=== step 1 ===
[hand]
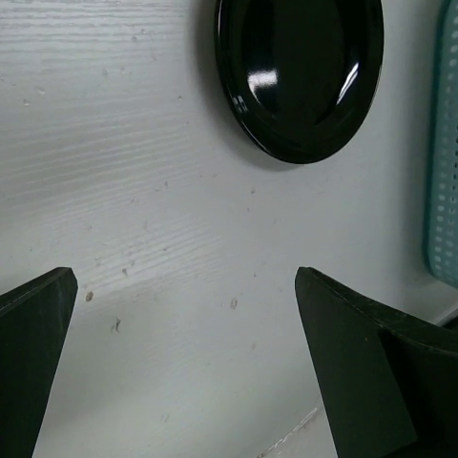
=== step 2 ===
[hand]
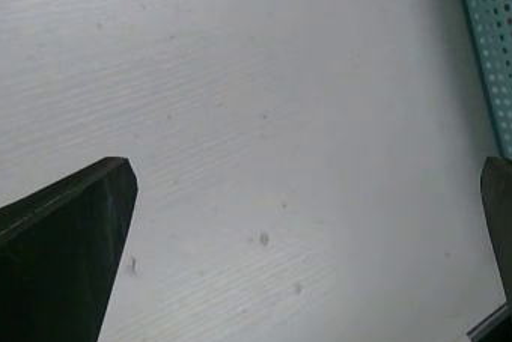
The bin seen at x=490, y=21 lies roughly 38.4 cm from the fingertips.
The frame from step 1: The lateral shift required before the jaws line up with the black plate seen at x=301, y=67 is 7.6 cm to the right.
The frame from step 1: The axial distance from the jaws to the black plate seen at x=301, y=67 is 16.4 cm.
